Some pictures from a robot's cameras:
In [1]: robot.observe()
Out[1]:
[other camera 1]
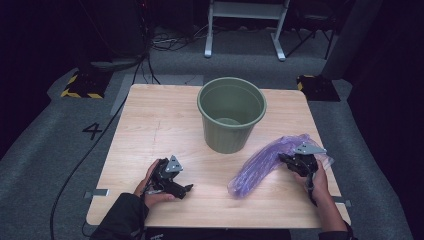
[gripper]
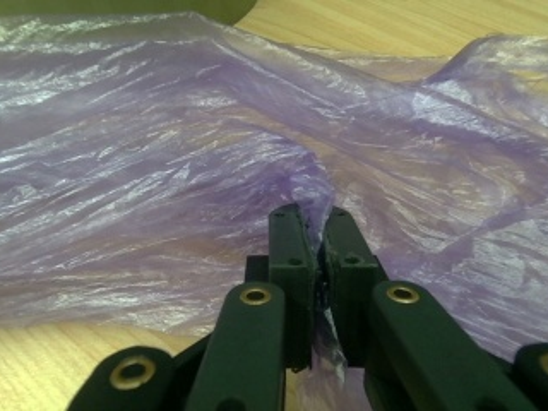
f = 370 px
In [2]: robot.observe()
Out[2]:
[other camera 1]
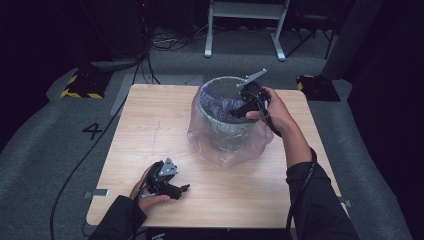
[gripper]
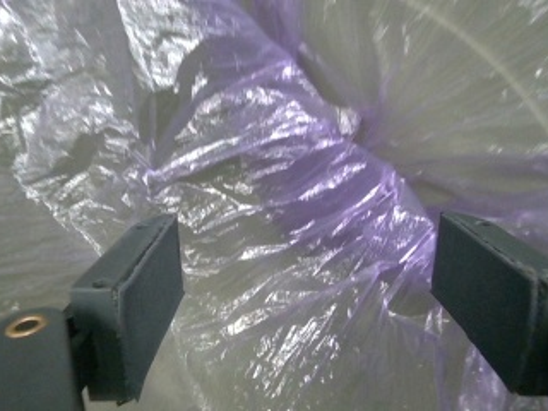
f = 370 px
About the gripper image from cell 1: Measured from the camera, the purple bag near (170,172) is 14.8cm away.
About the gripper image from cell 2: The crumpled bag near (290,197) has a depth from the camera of 11.7cm.
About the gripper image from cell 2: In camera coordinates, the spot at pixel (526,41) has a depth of 12.1cm.
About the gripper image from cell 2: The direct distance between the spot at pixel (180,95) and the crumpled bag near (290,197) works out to 4.5cm.
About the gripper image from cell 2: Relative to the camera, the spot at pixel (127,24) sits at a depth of 10.1cm.
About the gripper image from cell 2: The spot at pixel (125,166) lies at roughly 10.8cm from the camera.
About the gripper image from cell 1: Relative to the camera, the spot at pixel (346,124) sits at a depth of 17.0cm.
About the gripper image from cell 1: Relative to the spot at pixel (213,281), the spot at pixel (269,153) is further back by 2.5cm.
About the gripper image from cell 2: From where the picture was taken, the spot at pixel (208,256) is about 11.5cm away.
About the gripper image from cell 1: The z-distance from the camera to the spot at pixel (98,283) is 12.3cm.
